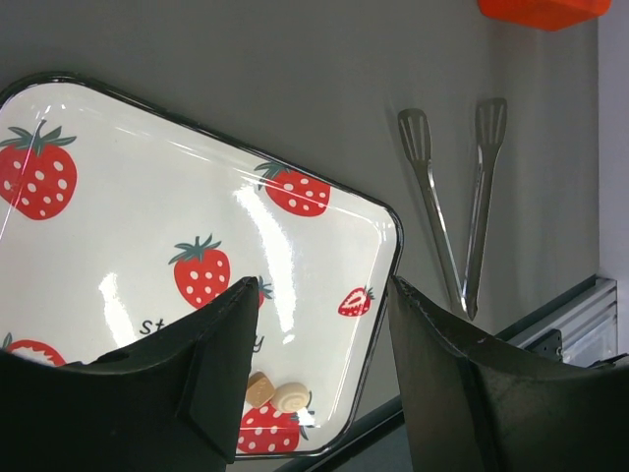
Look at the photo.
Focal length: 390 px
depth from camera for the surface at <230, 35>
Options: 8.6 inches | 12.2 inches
12.2 inches
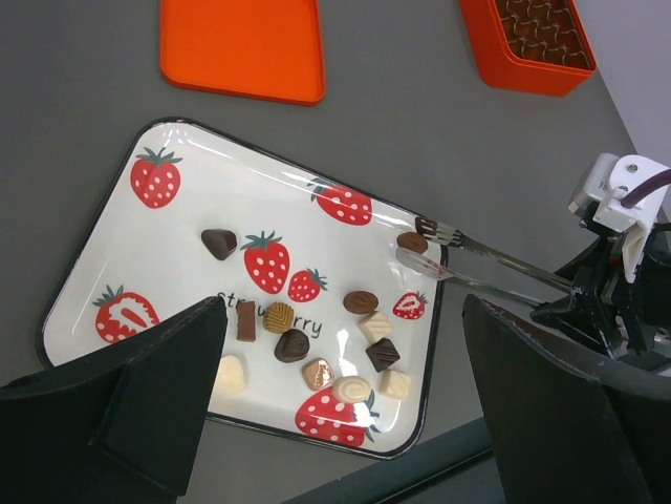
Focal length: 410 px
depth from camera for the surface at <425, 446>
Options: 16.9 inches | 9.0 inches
16.9 inches
